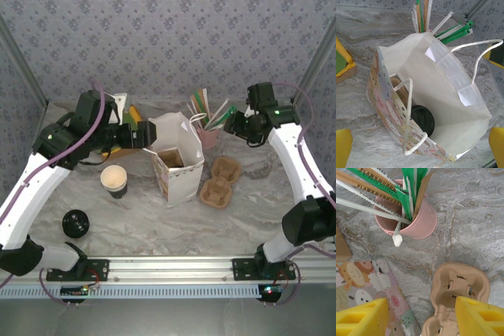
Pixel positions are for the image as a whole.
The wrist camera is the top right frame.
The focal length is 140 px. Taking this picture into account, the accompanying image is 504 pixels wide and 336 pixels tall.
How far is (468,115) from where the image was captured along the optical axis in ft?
0.953

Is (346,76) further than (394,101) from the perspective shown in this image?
Yes

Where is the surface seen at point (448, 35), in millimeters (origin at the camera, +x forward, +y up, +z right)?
(444, 158, 91)

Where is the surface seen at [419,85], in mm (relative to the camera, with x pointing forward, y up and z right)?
(389, -5, -2)

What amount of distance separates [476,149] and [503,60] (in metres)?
0.389

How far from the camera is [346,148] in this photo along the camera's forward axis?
0.087 m

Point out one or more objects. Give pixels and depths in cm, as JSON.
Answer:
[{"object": "open white paper bag", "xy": [444, 94], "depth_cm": 33.3}, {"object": "takeout coffee", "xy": [422, 120], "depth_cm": 34.2}]

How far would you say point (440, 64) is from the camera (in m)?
0.298

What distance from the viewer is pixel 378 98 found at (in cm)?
28.5

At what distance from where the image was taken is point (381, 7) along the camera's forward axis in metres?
0.580

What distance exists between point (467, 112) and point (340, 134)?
0.853 ft

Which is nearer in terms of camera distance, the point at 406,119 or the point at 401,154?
the point at 406,119

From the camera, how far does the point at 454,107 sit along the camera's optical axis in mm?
320

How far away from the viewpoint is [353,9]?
51.8cm

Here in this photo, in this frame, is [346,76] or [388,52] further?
[346,76]

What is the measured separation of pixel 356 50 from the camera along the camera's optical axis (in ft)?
1.533

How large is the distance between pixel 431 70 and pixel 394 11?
414 millimetres

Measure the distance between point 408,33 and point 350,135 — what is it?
549 mm
